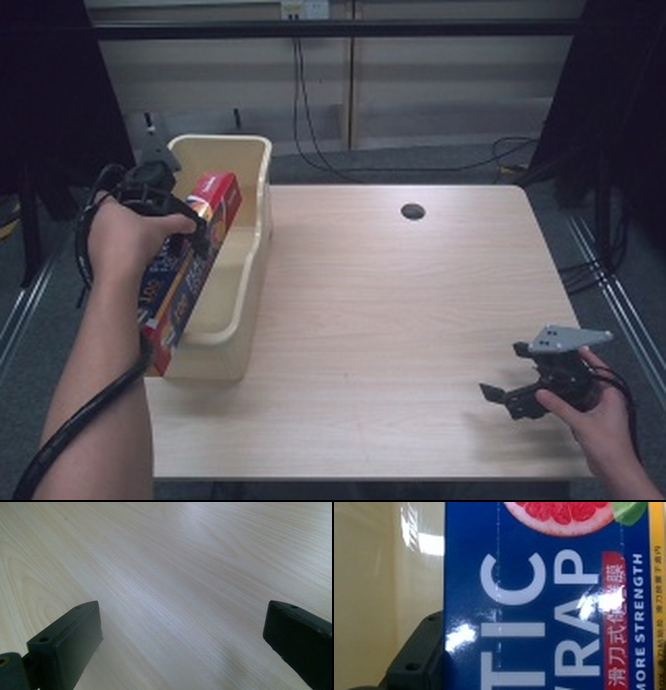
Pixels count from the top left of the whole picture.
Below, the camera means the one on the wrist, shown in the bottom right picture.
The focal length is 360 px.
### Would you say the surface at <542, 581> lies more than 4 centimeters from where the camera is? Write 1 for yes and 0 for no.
1

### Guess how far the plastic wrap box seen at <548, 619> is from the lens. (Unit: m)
Roughly 0.081 meters.

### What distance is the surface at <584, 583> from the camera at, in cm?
Roughly 8.2 centimeters.

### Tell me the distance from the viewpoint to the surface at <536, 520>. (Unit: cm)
Roughly 8.4 centimeters.

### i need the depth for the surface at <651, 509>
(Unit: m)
Roughly 0.084 meters.

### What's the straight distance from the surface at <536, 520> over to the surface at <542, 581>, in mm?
Roughly 14 millimeters.

